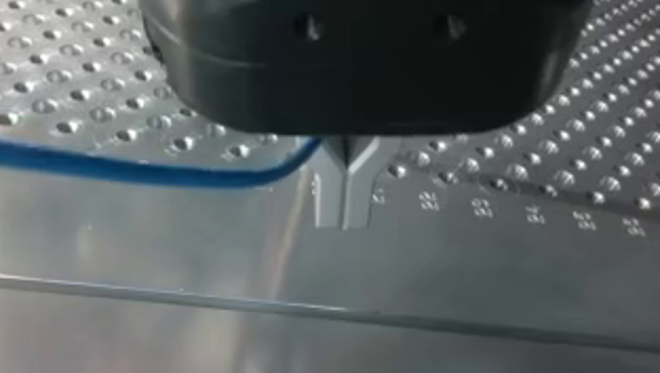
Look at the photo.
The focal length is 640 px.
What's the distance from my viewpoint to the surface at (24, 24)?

26.1 centimeters

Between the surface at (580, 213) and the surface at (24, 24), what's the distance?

23.4 centimeters

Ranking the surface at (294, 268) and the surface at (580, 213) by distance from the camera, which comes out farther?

the surface at (580, 213)

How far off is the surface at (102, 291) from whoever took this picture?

17.1 centimeters

